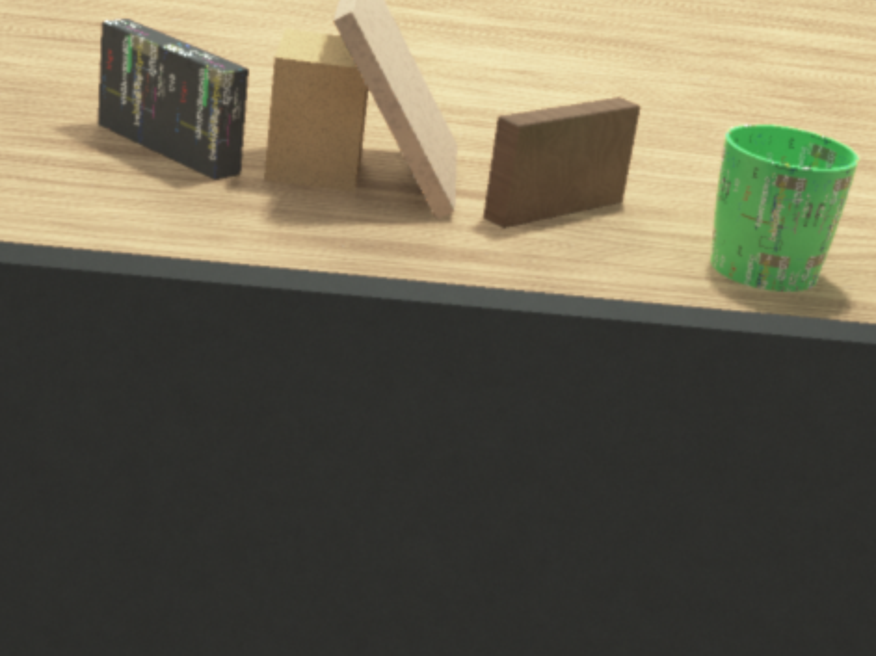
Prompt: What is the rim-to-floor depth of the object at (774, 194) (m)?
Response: ~0.076 metres

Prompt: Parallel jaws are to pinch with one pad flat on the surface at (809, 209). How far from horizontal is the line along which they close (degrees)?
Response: ~4 degrees

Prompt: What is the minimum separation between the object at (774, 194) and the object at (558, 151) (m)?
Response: ~0.085 metres

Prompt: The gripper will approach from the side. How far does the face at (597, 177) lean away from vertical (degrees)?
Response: ~0 degrees

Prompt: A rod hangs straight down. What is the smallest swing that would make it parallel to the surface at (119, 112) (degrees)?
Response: ~0 degrees

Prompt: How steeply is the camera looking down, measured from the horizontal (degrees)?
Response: ~24 degrees

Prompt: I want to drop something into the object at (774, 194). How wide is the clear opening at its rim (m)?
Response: ~0.080 metres

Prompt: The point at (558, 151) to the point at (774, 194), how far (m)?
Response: ~0.152 metres

